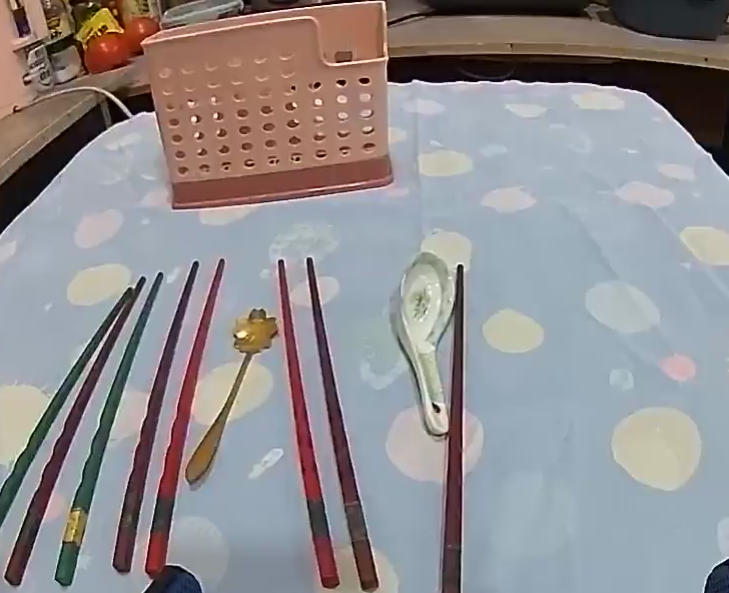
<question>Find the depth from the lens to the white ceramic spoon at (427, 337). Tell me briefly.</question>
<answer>13.4 in or so.</answer>
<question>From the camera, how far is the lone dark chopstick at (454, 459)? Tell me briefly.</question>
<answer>Looks like 10.7 in.</answer>
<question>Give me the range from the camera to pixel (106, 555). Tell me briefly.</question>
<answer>Roughly 9.8 in from the viewpoint.</answer>
